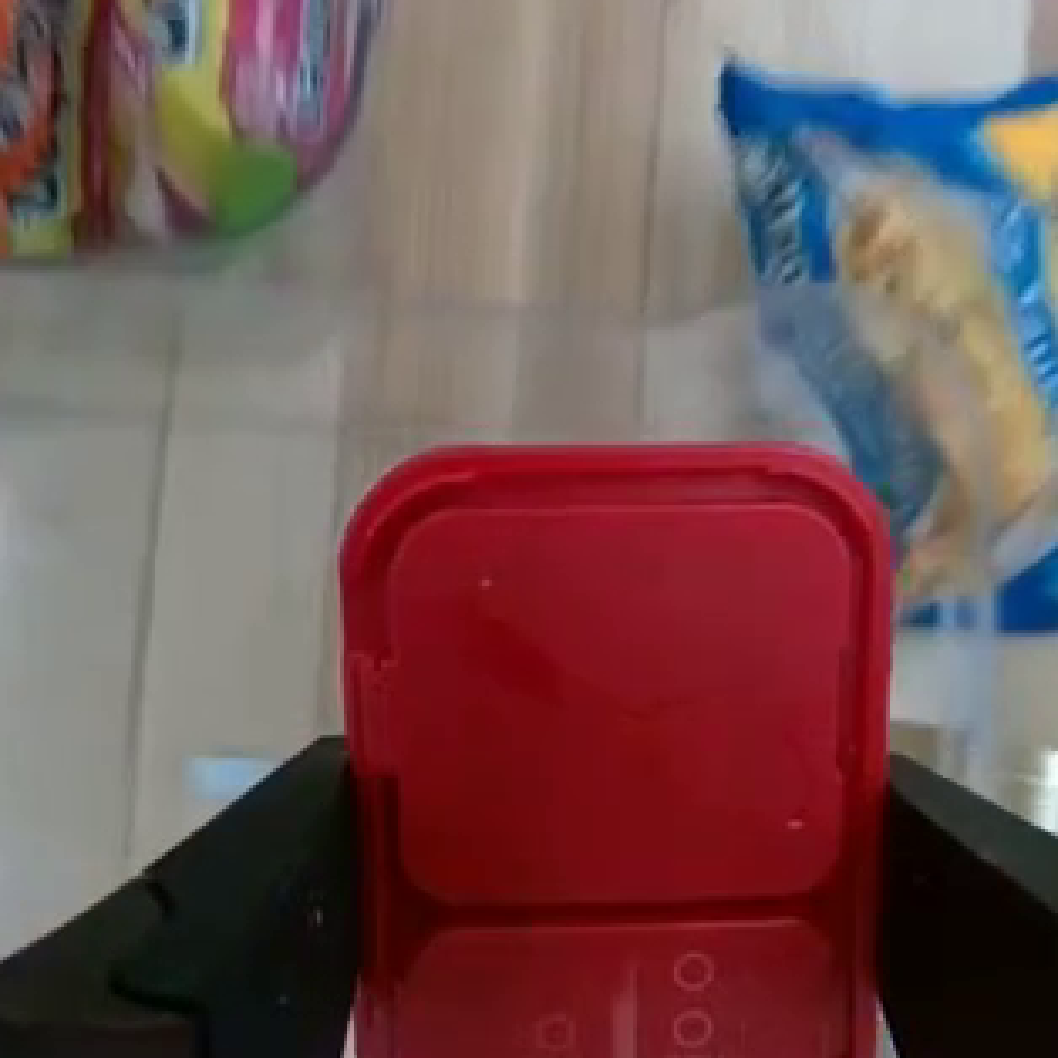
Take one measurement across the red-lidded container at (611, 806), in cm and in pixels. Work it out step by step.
Physical span ≈ 4.4 cm
Opposite edges: (358, 806), (884, 806)
Span in the image = 884 − 358 = 526 px
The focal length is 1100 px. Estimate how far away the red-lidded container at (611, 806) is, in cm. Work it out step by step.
Depth = focal length × physical span / span in the image = 1100 × 4.4 / 526 = 9.2 cm
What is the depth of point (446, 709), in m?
0.090
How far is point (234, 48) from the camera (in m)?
0.186
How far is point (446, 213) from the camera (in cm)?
28.9
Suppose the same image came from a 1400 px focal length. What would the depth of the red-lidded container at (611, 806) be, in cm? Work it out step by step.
Depth = focal length × physical span / span in the image = 1400 × 4.4 / 526 = 11.7 cm
